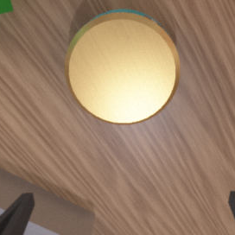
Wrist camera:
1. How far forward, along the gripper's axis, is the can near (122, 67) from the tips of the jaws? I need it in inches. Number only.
4.9
